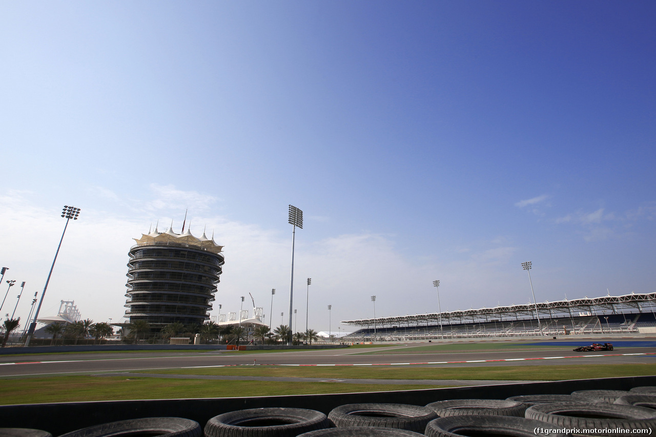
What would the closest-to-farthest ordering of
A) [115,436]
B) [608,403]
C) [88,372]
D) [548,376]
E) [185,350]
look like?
[115,436]
[608,403]
[548,376]
[88,372]
[185,350]

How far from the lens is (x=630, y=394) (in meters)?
6.70

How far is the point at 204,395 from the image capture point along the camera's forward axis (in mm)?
8227

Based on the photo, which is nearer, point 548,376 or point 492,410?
point 492,410

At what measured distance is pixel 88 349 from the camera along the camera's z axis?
148 ft

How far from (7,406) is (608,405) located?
10.4 m

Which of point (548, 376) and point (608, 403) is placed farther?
point (548, 376)

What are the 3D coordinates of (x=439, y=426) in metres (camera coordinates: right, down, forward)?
(1.70, 3.16, 4.95)

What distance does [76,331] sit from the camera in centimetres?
7188

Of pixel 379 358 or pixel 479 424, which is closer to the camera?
pixel 479 424

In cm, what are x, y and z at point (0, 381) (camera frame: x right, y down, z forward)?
(-1213, 603, 1209)

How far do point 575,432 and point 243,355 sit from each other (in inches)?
1422

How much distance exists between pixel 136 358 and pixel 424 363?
23.5 meters

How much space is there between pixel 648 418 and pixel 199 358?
30.4 m

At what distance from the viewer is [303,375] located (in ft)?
47.0

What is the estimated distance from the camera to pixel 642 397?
21.6 feet

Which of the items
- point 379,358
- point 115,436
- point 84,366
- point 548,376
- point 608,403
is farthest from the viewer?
point 379,358

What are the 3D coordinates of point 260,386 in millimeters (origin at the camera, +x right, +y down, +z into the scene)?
(-2170, 5395, 10516)

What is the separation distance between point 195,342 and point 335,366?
1962 inches

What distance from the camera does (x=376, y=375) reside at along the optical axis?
45.1 ft

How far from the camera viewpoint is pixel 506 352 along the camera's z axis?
109 ft

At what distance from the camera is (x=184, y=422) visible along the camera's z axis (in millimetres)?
5254

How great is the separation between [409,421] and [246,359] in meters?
25.9
